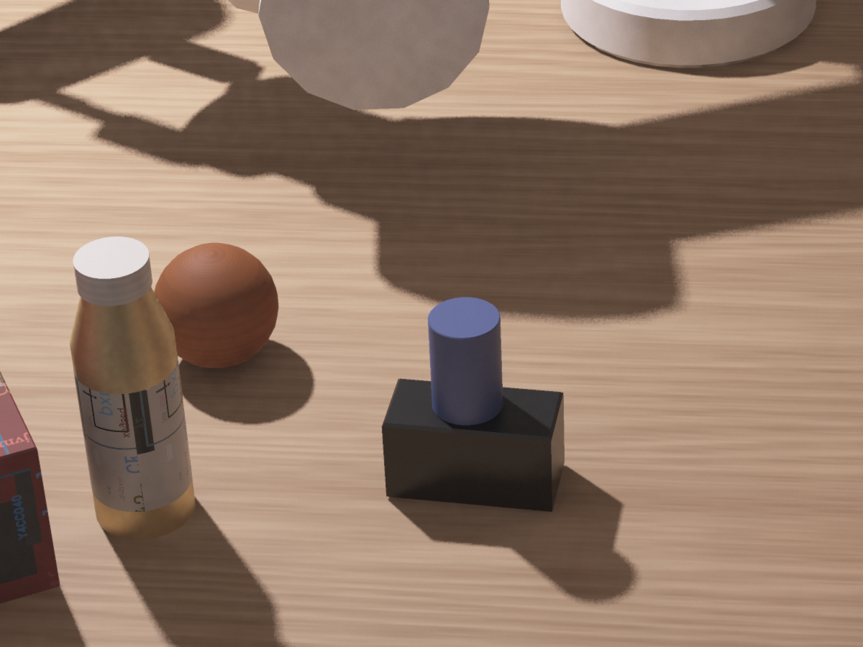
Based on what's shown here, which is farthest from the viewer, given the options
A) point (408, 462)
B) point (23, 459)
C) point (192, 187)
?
point (192, 187)

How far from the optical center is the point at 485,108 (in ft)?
4.373

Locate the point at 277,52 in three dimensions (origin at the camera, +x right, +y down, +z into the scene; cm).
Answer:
(-7.2, -12.8, 119.4)

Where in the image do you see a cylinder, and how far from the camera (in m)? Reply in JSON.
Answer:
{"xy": [465, 361], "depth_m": 1.025}

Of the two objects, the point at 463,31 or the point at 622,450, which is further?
the point at 463,31

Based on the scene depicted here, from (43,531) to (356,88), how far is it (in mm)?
299

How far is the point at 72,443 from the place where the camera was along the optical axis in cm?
111.0

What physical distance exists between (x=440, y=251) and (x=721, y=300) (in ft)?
0.460

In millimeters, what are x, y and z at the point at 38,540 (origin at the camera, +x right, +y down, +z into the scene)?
(-158, 87, 1015)

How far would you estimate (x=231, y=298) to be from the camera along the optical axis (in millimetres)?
1116

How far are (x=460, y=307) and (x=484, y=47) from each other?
14.93 inches

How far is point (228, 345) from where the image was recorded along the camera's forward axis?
112.2 centimetres

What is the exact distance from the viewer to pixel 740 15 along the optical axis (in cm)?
134.0

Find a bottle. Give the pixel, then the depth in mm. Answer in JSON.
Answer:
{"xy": [129, 393], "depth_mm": 1011}

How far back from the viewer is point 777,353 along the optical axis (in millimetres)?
1143

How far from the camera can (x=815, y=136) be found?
1295mm

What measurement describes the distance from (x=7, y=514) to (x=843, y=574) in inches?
13.20

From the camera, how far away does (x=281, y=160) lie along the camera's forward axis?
51.10 inches
